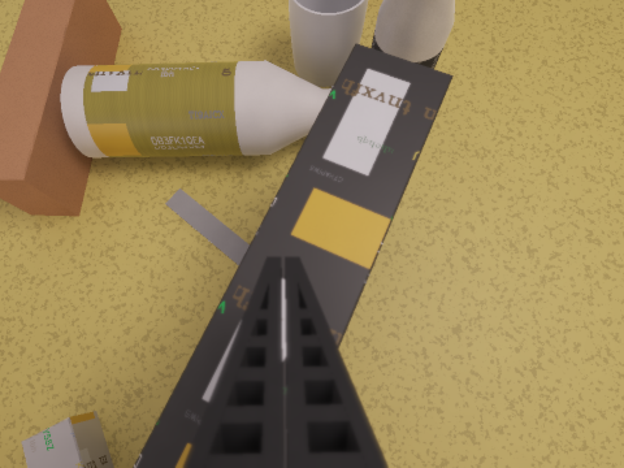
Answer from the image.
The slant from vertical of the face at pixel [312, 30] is 1 degree.
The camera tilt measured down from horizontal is 72 degrees.
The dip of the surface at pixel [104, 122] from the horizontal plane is 48 degrees.
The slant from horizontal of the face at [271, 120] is 54 degrees.
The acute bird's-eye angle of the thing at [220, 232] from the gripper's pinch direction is 41 degrees.
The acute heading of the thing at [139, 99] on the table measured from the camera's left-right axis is 1 degree.
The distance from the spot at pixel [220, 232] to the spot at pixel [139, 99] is 10 cm.
